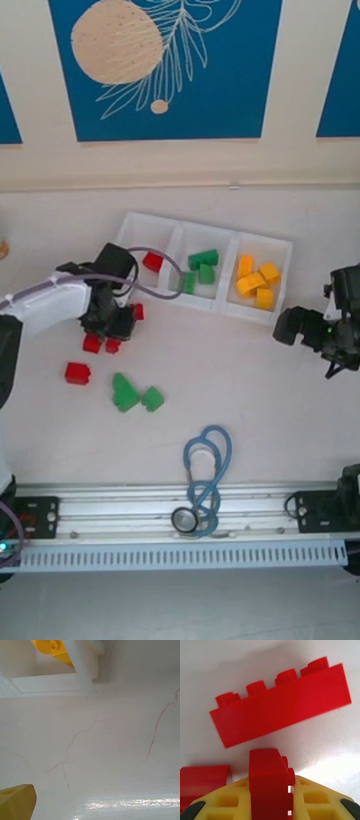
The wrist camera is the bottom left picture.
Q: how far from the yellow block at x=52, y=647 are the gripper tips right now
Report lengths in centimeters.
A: 16.4cm
